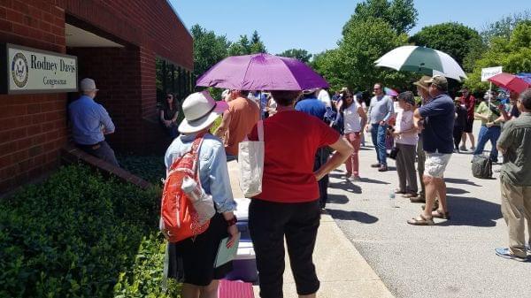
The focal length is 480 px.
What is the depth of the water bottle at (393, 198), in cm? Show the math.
Edge pixels: (392, 190), (393, 207)
Actual span ≈ 26.4 cm
Span in the image = √((393 − 392)² + (207 − 190)²) = 17 px
Depth = focal length × actual span ÷ span in the image = 480 × 26.4 ÷ 17 = 745.4 cm
